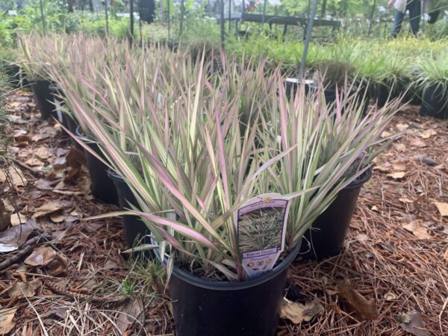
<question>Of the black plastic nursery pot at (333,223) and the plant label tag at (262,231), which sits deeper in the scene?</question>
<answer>black plastic nursery pot</answer>
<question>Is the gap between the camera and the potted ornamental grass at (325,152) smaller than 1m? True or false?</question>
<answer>true</answer>
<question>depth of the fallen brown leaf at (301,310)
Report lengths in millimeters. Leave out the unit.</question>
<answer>716</answer>
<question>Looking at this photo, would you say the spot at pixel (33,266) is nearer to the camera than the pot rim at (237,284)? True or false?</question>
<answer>false</answer>
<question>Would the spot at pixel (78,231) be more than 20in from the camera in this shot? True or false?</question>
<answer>true</answer>
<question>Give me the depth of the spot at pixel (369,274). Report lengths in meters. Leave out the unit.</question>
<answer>0.812</answer>
